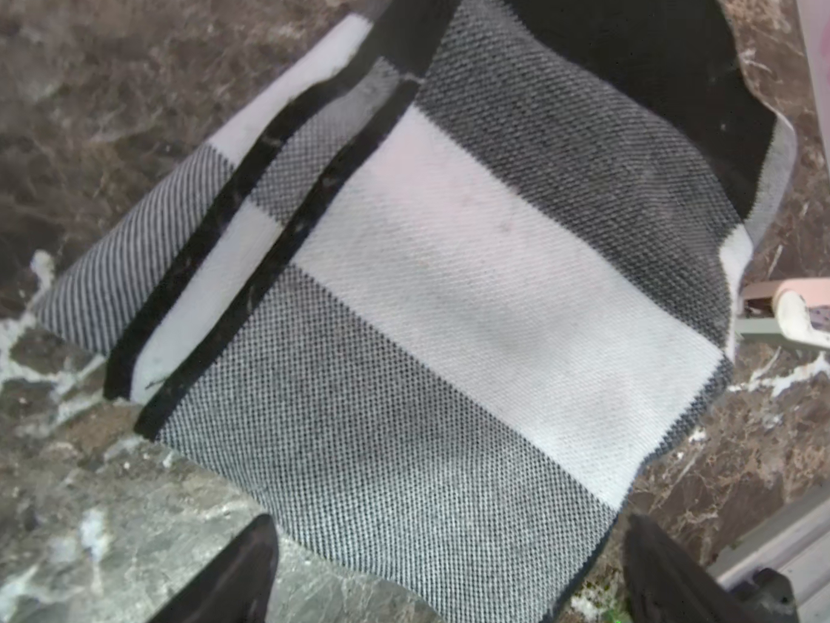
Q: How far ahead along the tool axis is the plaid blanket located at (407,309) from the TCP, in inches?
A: About 2.7 in.
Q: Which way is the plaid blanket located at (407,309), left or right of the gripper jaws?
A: Left, as far as I can tell.
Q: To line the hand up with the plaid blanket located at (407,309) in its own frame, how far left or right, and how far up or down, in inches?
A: Shift 0.6 in left and 0.8 in up.
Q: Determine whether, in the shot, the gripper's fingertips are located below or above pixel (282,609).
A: In the shot, the gripper's fingertips are above pixel (282,609).
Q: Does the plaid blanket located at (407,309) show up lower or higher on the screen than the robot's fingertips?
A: In the image, the plaid blanket located at (407,309) appears higher than the robot's fingertips.
